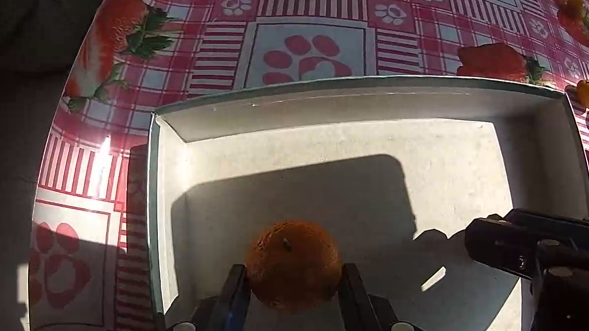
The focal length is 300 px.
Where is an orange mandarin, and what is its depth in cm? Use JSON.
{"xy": [292, 266], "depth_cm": 10.5}
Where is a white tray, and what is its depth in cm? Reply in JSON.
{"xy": [340, 99], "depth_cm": 12.6}
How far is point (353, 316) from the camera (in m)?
0.092
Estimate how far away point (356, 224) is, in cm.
13.7
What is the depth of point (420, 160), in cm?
14.0
